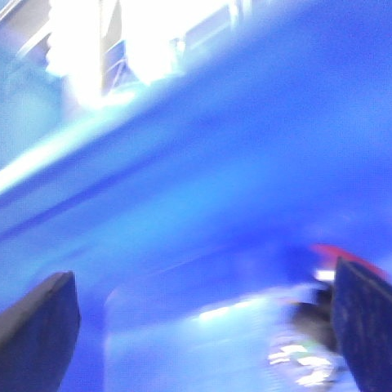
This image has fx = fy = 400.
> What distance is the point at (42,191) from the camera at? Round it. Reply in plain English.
Roughly 23 cm from the viewpoint.
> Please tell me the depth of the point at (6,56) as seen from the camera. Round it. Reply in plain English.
Maybe 45 cm.
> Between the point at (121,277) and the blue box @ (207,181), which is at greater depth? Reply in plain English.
The point at (121,277), it's more distant.
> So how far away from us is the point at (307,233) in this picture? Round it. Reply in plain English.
The depth is 28 cm.
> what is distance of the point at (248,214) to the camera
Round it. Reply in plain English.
I'd estimate 27 cm.
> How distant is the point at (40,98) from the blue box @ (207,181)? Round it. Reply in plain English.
My estimate is 33 cm.
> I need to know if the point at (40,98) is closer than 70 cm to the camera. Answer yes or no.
Yes
